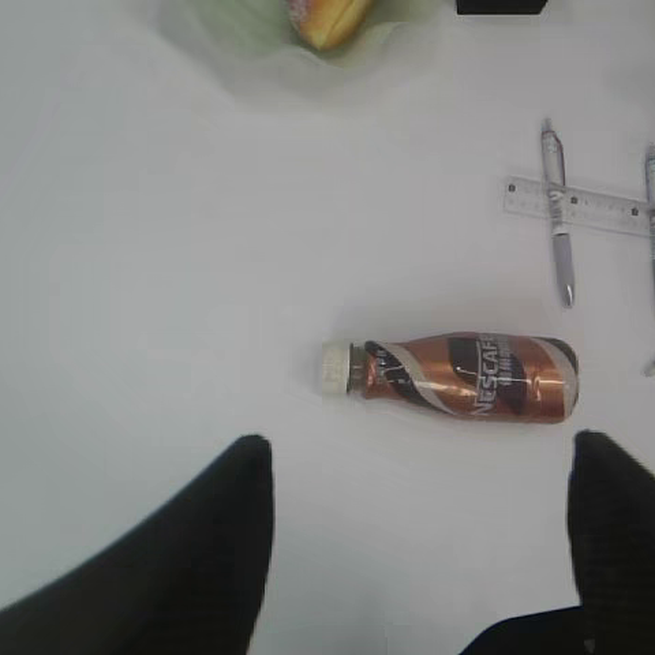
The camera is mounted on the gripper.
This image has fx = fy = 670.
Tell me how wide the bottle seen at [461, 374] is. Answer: Approx. 5.1 cm.
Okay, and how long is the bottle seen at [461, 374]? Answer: Approx. 16.0 cm.
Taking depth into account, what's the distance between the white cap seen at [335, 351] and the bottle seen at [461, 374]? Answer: Approx. 8.0 cm.
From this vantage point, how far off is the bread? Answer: Approx. 45.5 cm.
